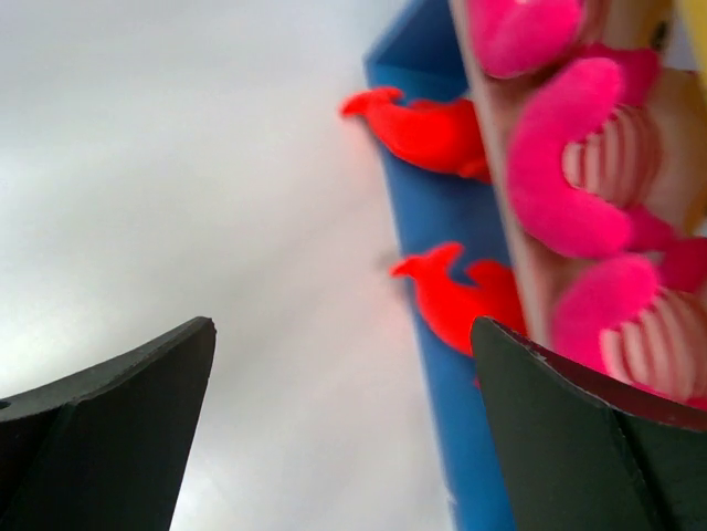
the spot at pixel (150, 405) ↔ the spot at pixel (583, 105) distance (centimetres): 26.5
estimated depth of the spot at pixel (583, 105) (centimetres): 24.8
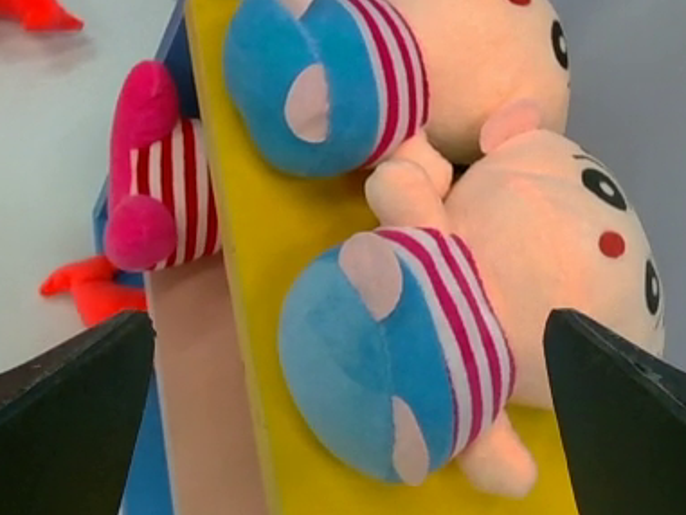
the spot at pixel (620, 29) ↔ the spot at pixel (323, 238) distance (centimetres): 27.0
estimated depth of the spot at pixel (352, 251) (centimetres): 24.0
